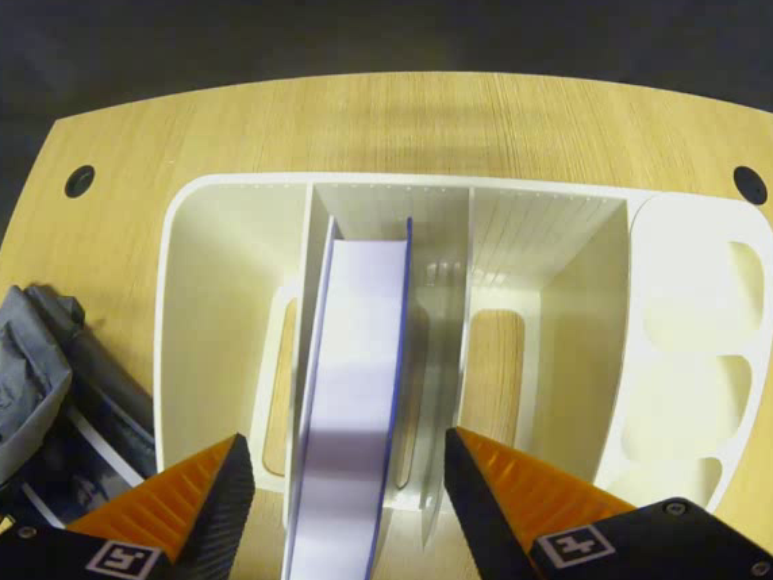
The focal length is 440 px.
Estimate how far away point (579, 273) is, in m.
0.24
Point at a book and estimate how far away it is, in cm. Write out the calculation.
Position in the image: (347, 403)
Edges: (300, 400), (401, 415)
Size in pixels = sqrt((401 - 300)**2 + (415 - 400)**2) = 102 px
Real size ~ 3.2 cm
Depth = focal length * real size / size in pixels = 440 * 3.2 / 102 = 13.8 cm
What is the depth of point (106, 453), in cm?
33.5
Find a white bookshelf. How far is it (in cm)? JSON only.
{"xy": [219, 308], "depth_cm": 30.8}
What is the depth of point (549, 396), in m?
0.28
